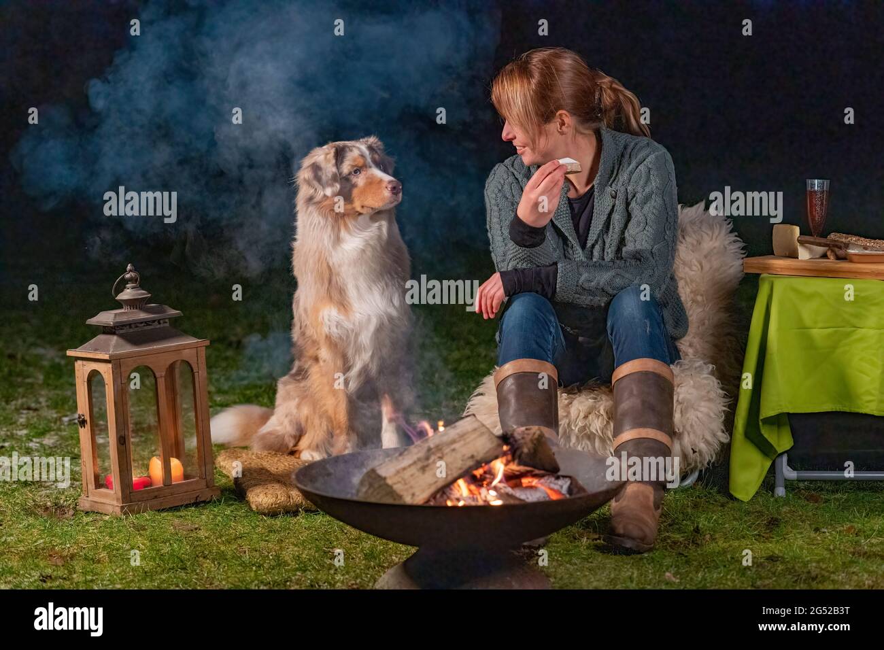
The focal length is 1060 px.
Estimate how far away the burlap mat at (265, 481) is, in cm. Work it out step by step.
Endpoints: (217, 456), (316, 509)
True size ≈ 34.0 cm
Apparent size = sqrt((316 - 217)^2 + (509 - 456)^2) = 112 px
Depth = focal length * true size / apparent size = 1060 * 34.0 / 112 = 321.8 cm
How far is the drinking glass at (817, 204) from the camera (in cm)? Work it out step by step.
Endpoints: (817, 179), (817, 237)
True size ≈ 17.3 cm
Apparent size = 237 - 179 = 58 px
Depth = focal length * true size / apparent size = 1060 * 17.3 / 58 = 316.2 cm
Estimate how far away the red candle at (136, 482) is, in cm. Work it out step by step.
Endpoints: (104, 481), (151, 483)
True size ≈ 13.6 cm
Apparent size = sqrt((151 - 104)^2 + (483 - 481)^2) = 47 px
Depth = focal length * true size / apparent size = 1060 * 13.6 / 47 = 306.7 cm
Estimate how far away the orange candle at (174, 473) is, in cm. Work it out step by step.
Endpoints: (148, 471), (184, 471)
True size ≈ 10.4 cm
Apparent size = 184 - 148 = 36 px
Depth = focal length * true size / apparent size = 1060 * 10.4 / 36 = 306.2 cm
